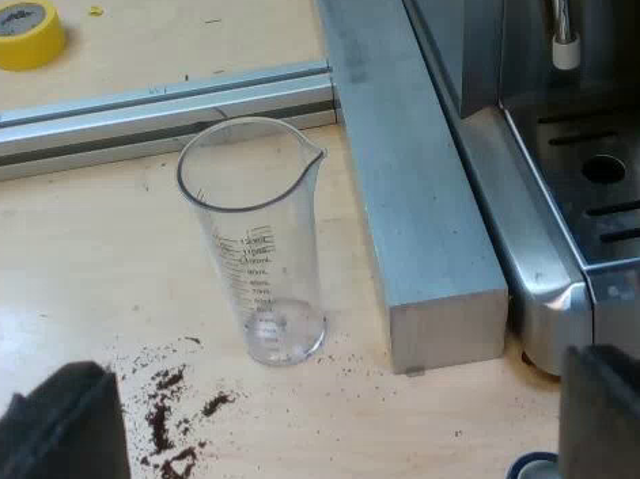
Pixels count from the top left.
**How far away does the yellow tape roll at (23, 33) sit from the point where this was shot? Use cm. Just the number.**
58.0

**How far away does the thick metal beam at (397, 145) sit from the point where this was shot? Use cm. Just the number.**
41.3

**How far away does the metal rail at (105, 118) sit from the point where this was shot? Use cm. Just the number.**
49.9

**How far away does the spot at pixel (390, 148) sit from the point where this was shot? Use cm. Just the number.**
41.3

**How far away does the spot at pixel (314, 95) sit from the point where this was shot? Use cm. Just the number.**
49.7

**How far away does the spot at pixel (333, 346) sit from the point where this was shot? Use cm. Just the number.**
39.8

